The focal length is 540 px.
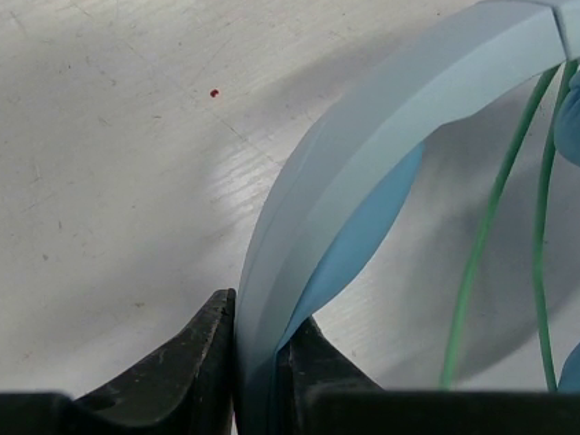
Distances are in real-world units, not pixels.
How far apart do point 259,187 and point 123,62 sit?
5.8cm

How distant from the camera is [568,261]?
23.9 centimetres

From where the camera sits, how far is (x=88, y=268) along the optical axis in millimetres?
175

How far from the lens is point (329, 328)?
211 millimetres

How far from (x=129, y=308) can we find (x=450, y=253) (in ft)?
0.411

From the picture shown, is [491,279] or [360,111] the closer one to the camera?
[360,111]

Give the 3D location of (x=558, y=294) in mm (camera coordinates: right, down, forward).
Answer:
(122, 35, 243)

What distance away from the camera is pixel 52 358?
7.11 inches

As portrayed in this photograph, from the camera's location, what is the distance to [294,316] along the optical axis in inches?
3.99

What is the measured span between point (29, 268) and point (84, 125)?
0.049 meters

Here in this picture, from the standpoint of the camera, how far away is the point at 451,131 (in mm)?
201

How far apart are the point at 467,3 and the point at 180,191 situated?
0.381 feet

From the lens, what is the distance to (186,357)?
0.095m

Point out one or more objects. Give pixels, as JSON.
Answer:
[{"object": "thin pale-green cable", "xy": [539, 242]}, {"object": "padded band", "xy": [400, 144]}]

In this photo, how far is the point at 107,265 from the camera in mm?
177

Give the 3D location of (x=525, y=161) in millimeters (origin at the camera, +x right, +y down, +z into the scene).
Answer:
(93, -22, 215)

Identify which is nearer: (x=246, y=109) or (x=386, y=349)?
(x=246, y=109)

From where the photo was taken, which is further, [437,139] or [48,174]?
[437,139]
